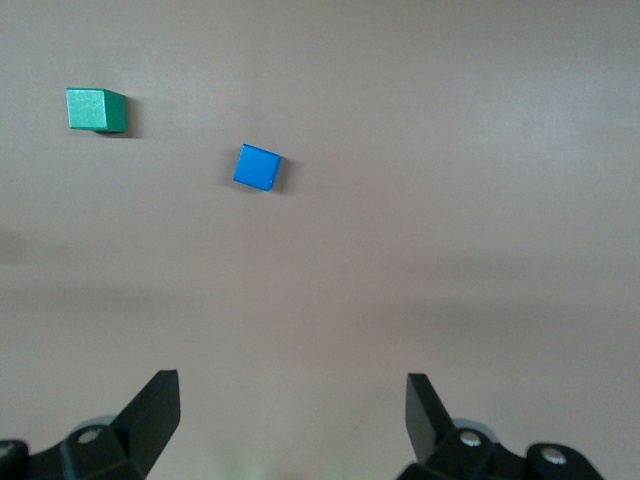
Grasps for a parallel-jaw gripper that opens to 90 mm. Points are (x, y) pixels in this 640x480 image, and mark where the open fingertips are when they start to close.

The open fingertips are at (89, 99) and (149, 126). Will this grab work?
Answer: No

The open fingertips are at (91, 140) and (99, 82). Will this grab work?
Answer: Yes

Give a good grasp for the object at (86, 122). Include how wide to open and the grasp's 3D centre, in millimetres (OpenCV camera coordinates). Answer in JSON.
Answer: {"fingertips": [[99, 144], [102, 78]], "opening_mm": 88, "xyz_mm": [-305, -178, 529]}

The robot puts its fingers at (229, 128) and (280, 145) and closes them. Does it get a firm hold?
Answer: No

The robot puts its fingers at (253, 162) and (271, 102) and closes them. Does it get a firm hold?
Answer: No

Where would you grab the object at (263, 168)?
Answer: [[234, 159], [285, 176]]

